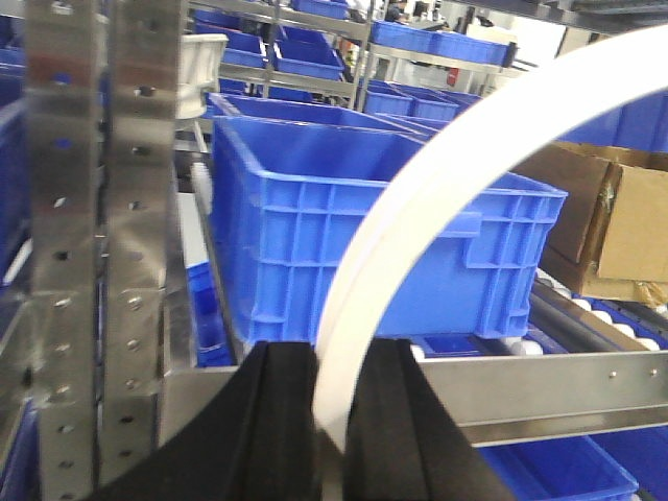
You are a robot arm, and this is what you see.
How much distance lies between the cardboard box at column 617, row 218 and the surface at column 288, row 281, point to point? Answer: They're about 0.449 metres apart.
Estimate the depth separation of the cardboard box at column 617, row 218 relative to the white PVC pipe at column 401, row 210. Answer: Just about 0.567 metres.
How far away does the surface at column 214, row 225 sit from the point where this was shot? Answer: About 0.681 metres.
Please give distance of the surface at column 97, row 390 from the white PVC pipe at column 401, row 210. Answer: Close to 0.527 metres.
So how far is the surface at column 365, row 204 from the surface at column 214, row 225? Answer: I get 0.288 metres.
